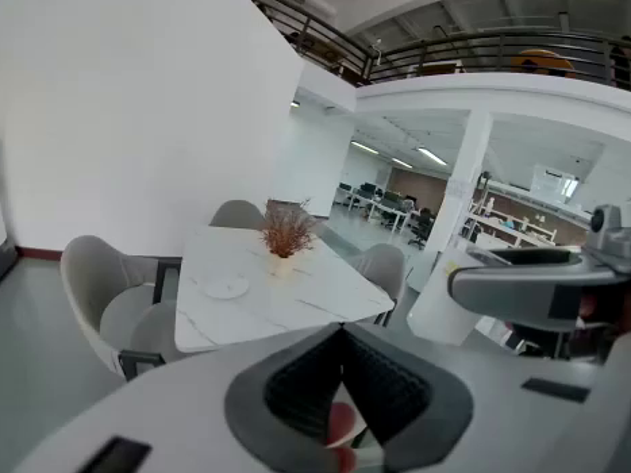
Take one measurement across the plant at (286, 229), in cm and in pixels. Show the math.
Actual span ~ 16.4 cm
Edge pixels: (264, 229), (312, 229)
Span in the image = 312 - 264 = 48 px
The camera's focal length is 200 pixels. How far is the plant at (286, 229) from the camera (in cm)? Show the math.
Distance = focal length * actual span / span in the image = 200 * 16.4 / 48 = 68.3 cm
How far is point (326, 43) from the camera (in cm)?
331.9
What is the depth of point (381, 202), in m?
5.807
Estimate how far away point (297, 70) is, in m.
1.626
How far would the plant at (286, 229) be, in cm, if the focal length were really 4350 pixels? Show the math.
Distance = focal length * actual span / span in the image = 4350 * 16.4 / 48 = 1486.2 cm
